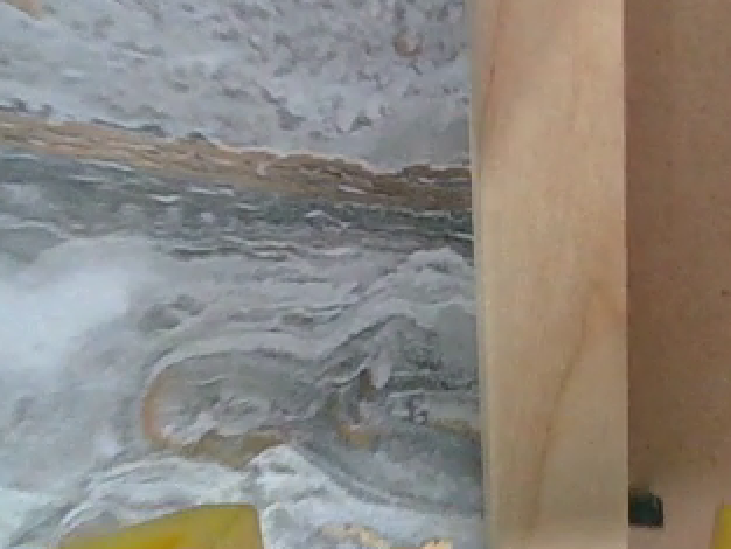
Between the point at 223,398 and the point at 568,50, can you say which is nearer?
the point at 568,50

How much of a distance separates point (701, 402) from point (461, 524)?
3.5cm

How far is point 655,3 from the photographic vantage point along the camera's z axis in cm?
9.4

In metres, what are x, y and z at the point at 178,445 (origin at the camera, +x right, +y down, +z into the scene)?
(-0.022, 0.021, 0.117)

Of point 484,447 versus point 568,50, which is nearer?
point 568,50

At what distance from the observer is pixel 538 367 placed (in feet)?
0.320

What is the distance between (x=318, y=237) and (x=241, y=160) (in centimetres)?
1.3

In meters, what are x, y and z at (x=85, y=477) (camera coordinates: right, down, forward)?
(-0.034, 0.025, 0.118)

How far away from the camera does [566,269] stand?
0.095m

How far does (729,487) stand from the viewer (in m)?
0.106

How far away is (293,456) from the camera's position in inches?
4.60

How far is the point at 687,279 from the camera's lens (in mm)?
101

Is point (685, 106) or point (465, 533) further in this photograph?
point (465, 533)

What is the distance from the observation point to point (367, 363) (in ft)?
0.373

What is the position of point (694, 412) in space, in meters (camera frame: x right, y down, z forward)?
(0.038, 0.016, 0.105)

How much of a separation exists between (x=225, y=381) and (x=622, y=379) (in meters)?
0.048

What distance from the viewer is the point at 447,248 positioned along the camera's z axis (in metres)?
0.110

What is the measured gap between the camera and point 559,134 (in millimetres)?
92

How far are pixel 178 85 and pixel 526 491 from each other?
0.197 ft

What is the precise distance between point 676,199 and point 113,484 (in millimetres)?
76
